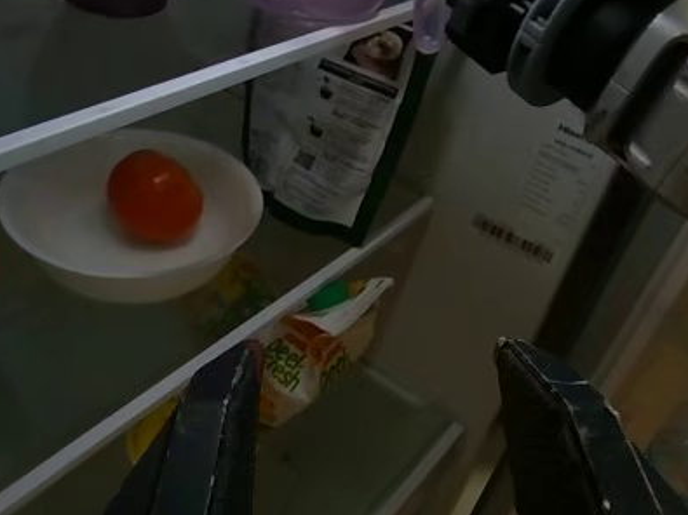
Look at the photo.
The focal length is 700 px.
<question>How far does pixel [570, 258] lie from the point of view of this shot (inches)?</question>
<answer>21.9 inches.</answer>
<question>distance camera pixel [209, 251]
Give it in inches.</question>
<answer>18.0 inches.</answer>
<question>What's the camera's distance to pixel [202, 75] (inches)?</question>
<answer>11.5 inches.</answer>
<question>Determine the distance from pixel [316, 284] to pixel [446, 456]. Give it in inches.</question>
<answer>11.9 inches.</answer>
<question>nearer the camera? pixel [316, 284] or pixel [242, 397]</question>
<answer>Pixel [242, 397].</answer>
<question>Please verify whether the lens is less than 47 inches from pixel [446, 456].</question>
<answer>Yes.</answer>
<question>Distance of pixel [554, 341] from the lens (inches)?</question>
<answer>23.4 inches.</answer>
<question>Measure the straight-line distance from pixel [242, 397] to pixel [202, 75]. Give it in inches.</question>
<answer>8.9 inches.</answer>
